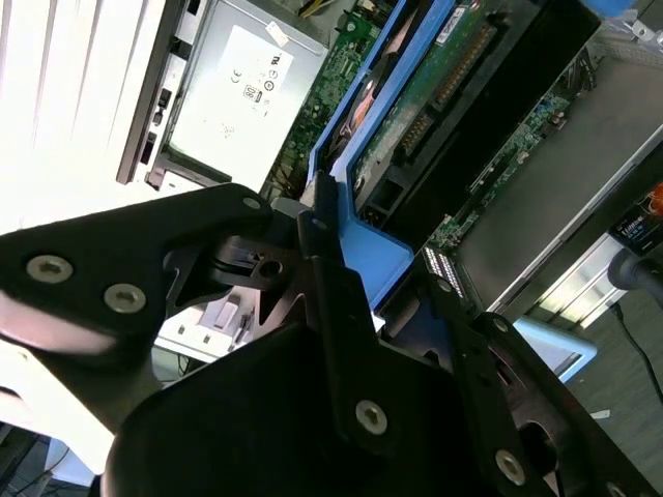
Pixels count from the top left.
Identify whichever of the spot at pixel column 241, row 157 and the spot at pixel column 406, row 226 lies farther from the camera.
The spot at pixel column 241, row 157.
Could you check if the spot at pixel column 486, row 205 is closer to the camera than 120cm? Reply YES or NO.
YES.
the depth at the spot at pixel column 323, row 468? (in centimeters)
6.2cm.
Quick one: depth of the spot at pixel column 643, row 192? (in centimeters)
30.7cm.
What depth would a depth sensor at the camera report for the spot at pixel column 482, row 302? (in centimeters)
41.0cm.
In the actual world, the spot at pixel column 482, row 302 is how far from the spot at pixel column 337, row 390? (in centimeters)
37.7cm.
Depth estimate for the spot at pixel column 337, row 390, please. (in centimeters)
6.7cm.
